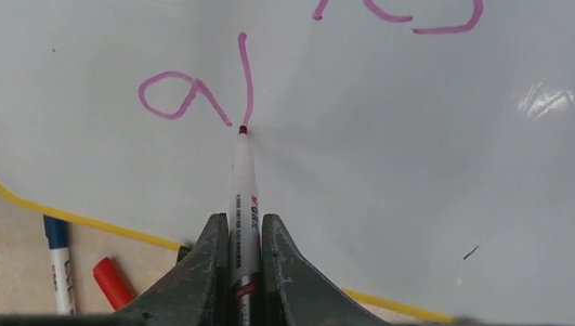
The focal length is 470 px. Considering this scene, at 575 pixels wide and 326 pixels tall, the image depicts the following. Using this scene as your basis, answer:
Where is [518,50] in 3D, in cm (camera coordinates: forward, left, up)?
(15.8, -7.6, 3.7)

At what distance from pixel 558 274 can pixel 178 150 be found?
0.182m

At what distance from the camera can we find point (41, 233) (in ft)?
0.891

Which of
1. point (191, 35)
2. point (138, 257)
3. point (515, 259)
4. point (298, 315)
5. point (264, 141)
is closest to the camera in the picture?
point (298, 315)

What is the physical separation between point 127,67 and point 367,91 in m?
0.094

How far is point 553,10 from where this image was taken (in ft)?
0.486

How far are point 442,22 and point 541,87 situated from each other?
0.043 meters

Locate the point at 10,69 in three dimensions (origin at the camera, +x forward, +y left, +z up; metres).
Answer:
(0.190, 0.117, 0.039)

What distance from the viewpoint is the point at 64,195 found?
0.767 feet

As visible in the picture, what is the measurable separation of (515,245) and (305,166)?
10.1 centimetres

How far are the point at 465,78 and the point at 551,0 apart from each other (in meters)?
0.034

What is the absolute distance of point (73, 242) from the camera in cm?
27.1

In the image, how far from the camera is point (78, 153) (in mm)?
215

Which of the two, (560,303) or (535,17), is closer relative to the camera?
(535,17)

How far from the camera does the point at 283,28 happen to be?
16.5cm

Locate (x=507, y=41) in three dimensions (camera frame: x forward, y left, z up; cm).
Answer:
(15.6, -7.2, 4.0)

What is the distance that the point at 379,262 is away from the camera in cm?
23.2

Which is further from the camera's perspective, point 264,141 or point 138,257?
point 138,257

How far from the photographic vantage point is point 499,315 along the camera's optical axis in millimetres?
244

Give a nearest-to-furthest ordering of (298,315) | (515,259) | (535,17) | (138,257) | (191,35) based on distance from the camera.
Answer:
1. (298,315)
2. (535,17)
3. (191,35)
4. (515,259)
5. (138,257)

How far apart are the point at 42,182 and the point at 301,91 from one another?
14.4cm

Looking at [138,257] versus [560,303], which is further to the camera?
[138,257]

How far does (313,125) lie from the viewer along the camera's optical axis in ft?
0.616
